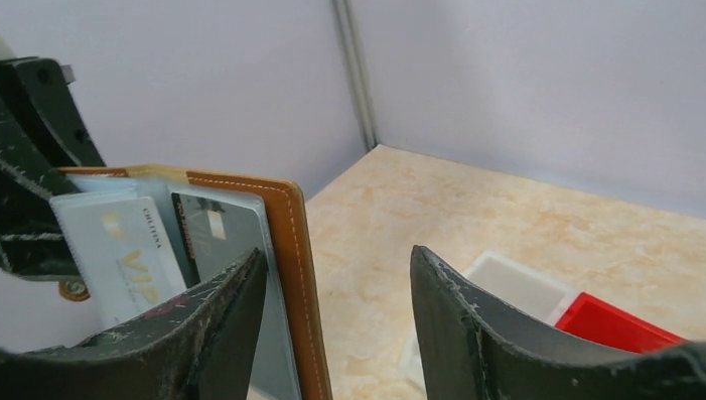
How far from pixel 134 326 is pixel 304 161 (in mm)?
836

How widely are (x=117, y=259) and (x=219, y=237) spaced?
59 millimetres

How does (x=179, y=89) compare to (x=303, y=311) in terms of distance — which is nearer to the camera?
(x=303, y=311)

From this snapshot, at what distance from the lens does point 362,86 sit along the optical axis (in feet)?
3.10

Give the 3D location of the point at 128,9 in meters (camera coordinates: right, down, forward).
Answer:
(-0.316, -0.268, 0.602)

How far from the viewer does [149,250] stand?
0.18 m

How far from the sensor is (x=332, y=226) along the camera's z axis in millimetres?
793

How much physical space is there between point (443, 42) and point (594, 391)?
31.11 inches

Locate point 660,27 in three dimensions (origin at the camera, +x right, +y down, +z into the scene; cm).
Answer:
(39.0, -21.9, 54.8)

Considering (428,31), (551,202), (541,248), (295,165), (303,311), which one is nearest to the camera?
(303,311)

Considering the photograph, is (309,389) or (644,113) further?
(644,113)

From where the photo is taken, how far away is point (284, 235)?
137mm

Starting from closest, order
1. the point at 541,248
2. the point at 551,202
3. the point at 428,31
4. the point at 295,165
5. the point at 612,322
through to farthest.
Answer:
the point at 612,322 < the point at 541,248 < the point at 551,202 < the point at 428,31 < the point at 295,165

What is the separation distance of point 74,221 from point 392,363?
0.44 metres

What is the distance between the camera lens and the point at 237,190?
0.14m

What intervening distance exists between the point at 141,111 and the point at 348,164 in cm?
47.7

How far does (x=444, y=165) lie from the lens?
874mm

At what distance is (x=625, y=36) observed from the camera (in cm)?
57.8

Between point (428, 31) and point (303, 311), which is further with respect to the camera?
point (428, 31)

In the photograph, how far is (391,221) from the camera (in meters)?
0.77

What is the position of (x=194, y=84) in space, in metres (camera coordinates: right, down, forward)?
(-0.256, -0.187, 0.698)

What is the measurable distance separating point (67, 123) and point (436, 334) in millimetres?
205

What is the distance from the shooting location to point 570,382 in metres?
0.05
